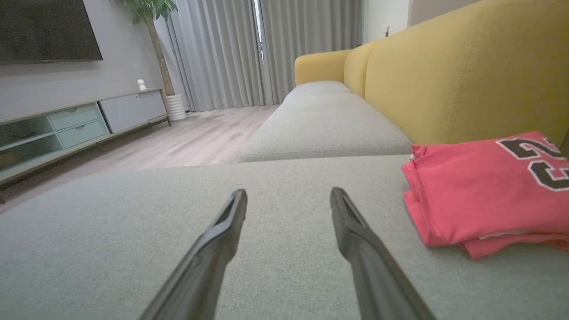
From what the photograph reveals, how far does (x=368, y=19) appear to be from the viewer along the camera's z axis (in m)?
2.578

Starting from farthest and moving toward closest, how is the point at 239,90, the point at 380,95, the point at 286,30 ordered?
the point at 239,90 > the point at 286,30 > the point at 380,95

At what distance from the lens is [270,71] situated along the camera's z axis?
11.311ft

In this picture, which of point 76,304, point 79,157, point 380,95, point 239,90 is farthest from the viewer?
point 239,90

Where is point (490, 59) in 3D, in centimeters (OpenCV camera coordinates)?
(43.7, -25.0, 44.2)

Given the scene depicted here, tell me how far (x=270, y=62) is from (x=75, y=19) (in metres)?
2.298

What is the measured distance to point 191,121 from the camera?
3077mm

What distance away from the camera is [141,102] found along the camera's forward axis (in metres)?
2.451

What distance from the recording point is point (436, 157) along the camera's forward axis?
300mm

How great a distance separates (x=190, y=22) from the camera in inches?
129.50

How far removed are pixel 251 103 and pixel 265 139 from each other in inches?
127.37

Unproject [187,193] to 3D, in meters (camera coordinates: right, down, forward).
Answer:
(-0.165, 0.027, 0.371)

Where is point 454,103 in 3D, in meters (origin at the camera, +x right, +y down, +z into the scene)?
(0.405, -0.176, 0.510)

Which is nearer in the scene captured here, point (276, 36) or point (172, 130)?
point (172, 130)

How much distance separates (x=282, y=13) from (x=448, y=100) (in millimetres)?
3367

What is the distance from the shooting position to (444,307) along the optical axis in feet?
0.571

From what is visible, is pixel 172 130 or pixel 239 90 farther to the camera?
pixel 239 90

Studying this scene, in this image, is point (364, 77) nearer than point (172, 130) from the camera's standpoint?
Yes

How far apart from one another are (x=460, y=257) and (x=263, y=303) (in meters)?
0.197

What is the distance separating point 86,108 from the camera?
185.5 cm

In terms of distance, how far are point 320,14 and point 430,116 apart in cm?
321.6

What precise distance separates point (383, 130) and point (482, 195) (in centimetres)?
48.7

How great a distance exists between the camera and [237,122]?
2648mm
